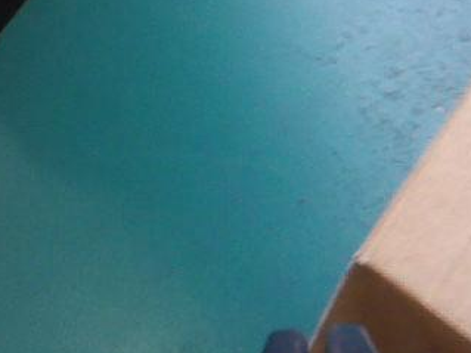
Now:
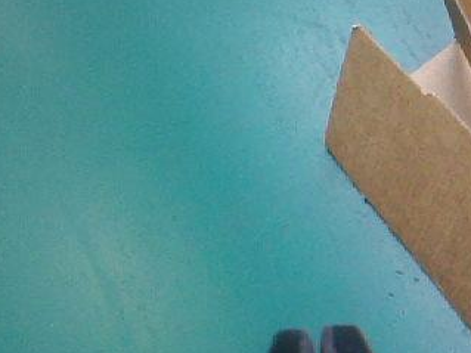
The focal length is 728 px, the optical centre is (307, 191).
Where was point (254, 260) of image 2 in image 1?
out of view
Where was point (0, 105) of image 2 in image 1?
out of view
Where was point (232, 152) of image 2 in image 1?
[164, 298]
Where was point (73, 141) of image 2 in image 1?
[19, 324]
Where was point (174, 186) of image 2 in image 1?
[121, 345]
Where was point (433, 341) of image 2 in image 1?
out of view
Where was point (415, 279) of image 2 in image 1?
out of view
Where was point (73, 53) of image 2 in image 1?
out of view
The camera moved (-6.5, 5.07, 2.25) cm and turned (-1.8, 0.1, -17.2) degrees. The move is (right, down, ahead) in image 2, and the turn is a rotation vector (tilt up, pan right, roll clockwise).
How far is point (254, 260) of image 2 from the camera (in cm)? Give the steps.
Match in image 1: out of view, so can't triangulate
Depth ≈ 45.0 cm
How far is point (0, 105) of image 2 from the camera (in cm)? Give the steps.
Match in image 1: out of view, so can't triangulate
Depth ≈ 56.4 cm
